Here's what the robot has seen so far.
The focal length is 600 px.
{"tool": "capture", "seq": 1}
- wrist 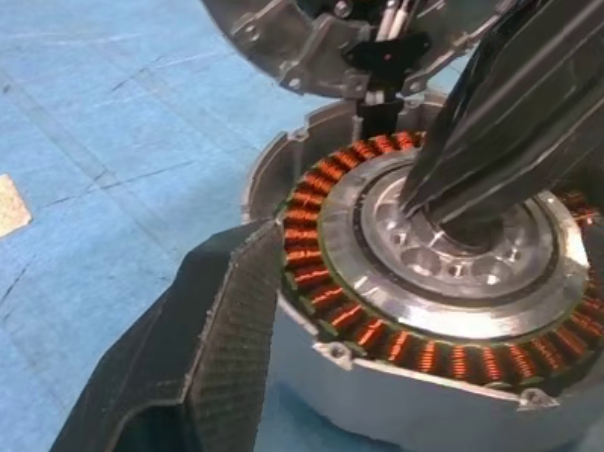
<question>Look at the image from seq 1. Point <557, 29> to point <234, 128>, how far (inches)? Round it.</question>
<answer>The Euclidean distance from point <557, 29> to point <234, 128> measures 5in.</answer>
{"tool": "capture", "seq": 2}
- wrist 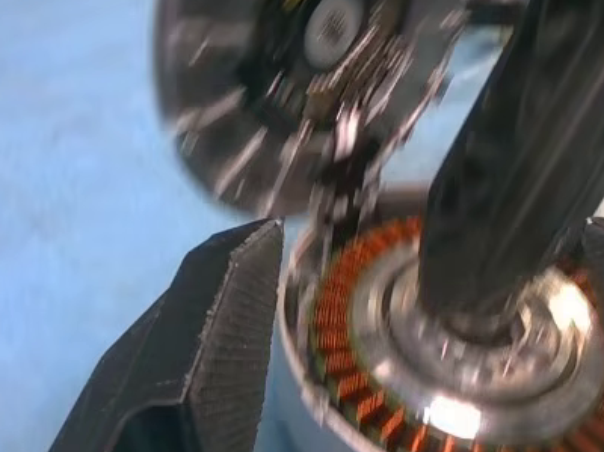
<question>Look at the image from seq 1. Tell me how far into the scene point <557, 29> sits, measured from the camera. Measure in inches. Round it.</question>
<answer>The range from the camera to point <557, 29> is 4in.</answer>
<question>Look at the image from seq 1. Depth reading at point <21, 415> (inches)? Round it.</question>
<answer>As far as I can tell, point <21, 415> is 5in from the camera.</answer>
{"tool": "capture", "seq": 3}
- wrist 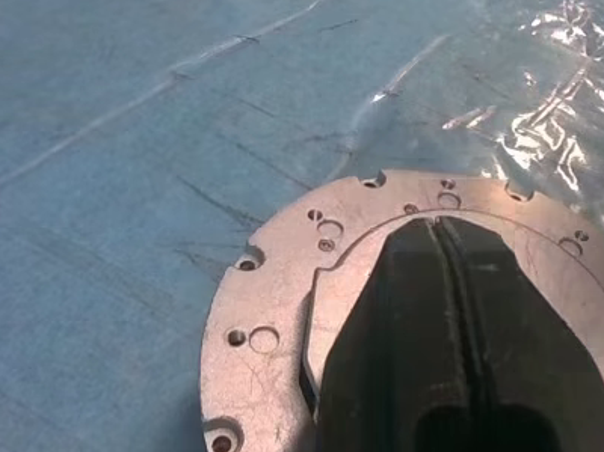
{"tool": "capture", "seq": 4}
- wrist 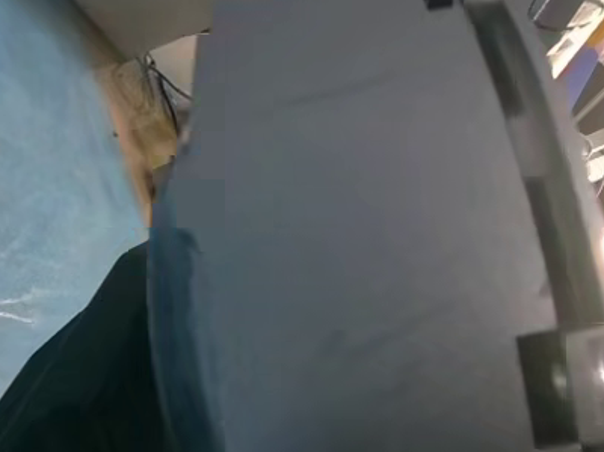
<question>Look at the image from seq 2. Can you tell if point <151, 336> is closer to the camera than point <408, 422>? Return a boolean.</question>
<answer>True</answer>
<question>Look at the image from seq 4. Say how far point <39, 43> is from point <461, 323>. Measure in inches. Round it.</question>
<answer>The real-world distance between point <39, 43> and point <461, 323> is approximately 20in.</answer>
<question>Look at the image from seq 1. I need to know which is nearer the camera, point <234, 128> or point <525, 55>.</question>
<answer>Looking at point <234, 128> and point <525, 55>, the camera sits closer to point <525, 55>.</answer>
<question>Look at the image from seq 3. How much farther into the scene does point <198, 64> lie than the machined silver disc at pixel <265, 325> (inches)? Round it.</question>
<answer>The range offset of point <198, 64> beyond the machined silver disc at pixel <265, 325> is 4in.</answer>
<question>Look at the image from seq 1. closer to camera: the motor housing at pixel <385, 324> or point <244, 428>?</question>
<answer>When the motor housing at pixel <385, 324> and point <244, 428> are compared by distance to the camera, the closer is point <244, 428>.</answer>
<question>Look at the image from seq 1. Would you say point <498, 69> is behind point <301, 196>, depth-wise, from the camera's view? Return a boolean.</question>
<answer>False</answer>
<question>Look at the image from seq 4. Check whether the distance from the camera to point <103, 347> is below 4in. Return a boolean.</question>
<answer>True</answer>
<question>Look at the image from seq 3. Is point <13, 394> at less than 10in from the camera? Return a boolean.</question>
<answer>True</answer>
